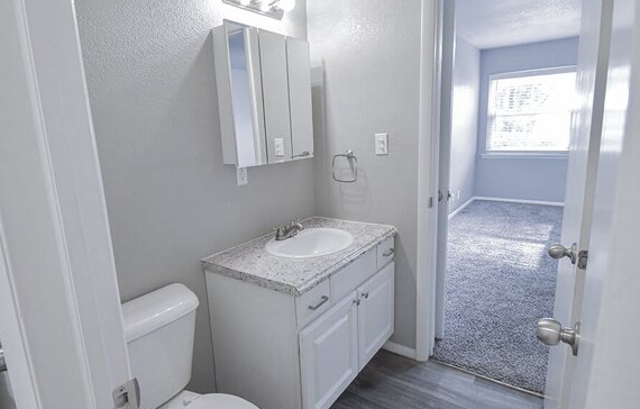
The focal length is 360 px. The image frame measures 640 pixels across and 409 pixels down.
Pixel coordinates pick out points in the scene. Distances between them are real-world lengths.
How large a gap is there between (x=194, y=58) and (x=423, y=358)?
2.01 meters

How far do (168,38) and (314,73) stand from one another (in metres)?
0.93

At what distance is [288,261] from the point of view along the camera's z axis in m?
1.63

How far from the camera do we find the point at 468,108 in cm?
550

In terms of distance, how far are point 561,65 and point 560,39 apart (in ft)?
1.17

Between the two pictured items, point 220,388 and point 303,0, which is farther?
point 303,0

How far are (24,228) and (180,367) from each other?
1.14m

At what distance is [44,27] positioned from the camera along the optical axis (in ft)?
1.54

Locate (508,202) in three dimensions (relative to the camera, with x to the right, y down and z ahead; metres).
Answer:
(3.16, -0.03, 5.94)

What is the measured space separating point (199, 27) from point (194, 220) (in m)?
0.84

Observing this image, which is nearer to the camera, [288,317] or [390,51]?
[288,317]

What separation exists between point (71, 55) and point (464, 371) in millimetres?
2232

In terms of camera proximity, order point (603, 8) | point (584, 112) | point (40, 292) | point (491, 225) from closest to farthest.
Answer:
point (40, 292) → point (603, 8) → point (584, 112) → point (491, 225)

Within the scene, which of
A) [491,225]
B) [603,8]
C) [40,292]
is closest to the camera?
[40,292]

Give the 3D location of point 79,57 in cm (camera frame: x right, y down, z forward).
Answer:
(-33, -20, 52)

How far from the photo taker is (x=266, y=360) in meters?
1.56

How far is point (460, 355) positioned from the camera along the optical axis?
7.06 feet

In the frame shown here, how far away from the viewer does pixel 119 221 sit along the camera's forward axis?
4.56 ft

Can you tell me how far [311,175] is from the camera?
2338 millimetres

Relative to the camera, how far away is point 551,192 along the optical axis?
18.3 ft

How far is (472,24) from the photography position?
13.8ft

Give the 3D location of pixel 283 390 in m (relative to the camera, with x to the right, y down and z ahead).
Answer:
(-0.15, 0.78, 1.53)
